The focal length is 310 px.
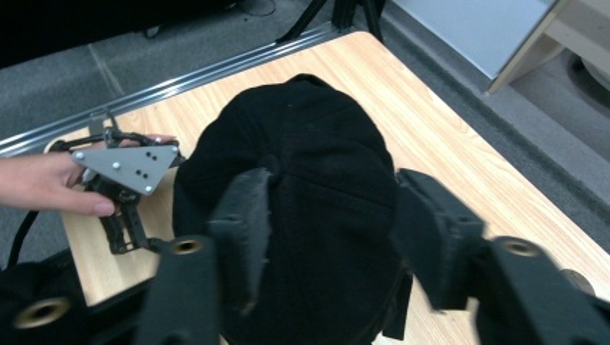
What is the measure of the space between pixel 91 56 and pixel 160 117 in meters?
1.212

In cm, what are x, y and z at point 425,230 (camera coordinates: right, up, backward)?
(3.2, -1.6, -8.3)

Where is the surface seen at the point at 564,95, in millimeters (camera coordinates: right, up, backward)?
(1227, 362, -1463)

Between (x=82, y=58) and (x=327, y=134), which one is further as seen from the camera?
(x=82, y=58)

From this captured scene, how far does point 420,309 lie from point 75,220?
440 millimetres

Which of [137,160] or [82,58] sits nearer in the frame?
[137,160]

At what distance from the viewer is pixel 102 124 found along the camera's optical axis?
46.6 centimetres

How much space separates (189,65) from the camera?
54.89 inches

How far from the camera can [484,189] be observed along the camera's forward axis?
0.462 m

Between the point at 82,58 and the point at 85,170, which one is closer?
the point at 85,170

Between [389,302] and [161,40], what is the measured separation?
1.618 metres

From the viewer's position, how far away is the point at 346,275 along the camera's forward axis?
16.3 cm

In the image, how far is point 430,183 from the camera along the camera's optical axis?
0.093 meters

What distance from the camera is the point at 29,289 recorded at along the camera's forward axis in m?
0.403

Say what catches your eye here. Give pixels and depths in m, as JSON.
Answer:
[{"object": "cap", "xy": [302, 178], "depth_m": 0.152}]

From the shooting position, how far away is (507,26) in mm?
1236

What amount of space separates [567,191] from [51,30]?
207.6 centimetres

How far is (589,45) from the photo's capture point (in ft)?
3.549
